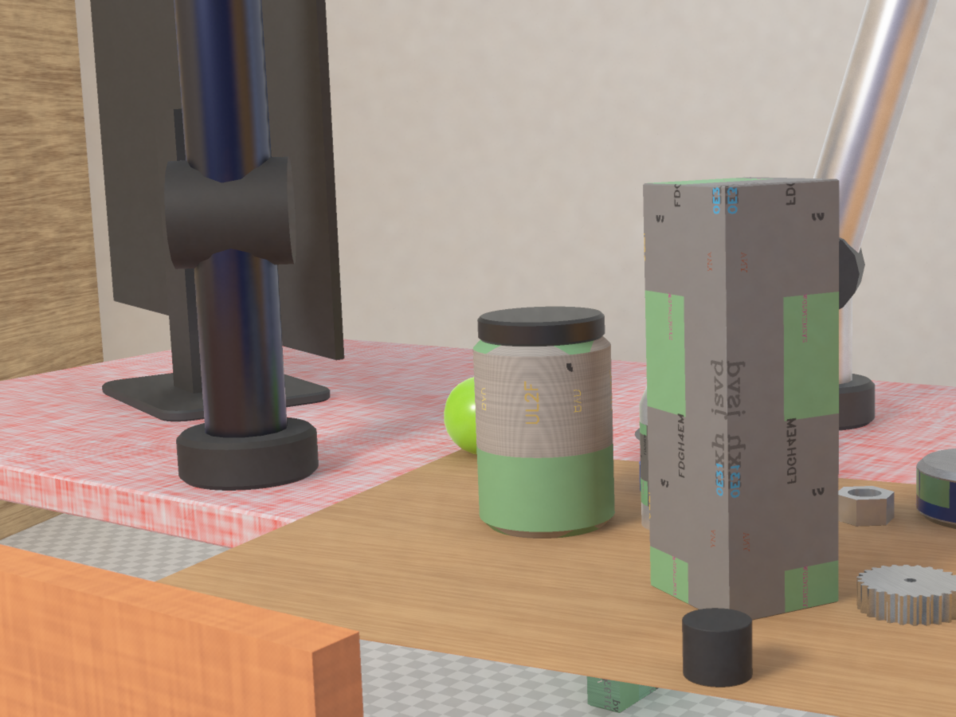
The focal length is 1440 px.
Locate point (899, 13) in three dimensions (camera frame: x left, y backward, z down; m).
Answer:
(-0.323, -1.103, -0.264)

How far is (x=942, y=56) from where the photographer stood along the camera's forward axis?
10.751 ft

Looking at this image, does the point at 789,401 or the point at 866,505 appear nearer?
the point at 789,401

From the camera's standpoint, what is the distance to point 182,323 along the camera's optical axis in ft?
4.549

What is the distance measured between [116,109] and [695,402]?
1.027 m

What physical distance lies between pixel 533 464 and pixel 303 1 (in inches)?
18.47

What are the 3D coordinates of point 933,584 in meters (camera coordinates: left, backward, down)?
(-0.229, -0.724, 0.114)

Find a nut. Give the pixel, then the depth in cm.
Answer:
[866,506], 88.2 cm

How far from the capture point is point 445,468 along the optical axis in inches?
42.38

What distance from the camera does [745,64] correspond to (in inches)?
135.07

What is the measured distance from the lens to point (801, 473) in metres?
0.726

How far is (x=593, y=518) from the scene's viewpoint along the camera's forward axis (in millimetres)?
885

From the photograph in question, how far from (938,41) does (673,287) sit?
9.178 feet

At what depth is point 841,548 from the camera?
2.758ft

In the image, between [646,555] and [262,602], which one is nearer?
[262,602]

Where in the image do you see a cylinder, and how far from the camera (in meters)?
(717, 647), 0.638 meters

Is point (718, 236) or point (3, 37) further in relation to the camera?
point (3, 37)

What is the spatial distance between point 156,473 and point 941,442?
60.2cm

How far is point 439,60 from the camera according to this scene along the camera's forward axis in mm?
3694
